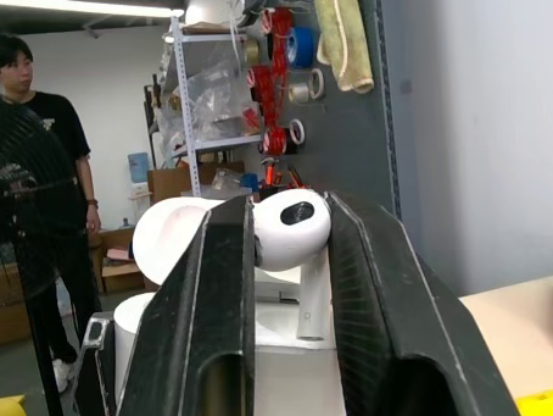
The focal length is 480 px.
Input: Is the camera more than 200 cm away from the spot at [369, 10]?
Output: nope
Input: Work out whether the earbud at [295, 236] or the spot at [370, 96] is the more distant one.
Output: the spot at [370, 96]
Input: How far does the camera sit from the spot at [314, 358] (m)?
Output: 0.101 m
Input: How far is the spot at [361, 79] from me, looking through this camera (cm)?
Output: 102.6 cm
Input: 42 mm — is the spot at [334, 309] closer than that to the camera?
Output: nope
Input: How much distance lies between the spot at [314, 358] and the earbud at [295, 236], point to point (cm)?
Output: 2.9 cm
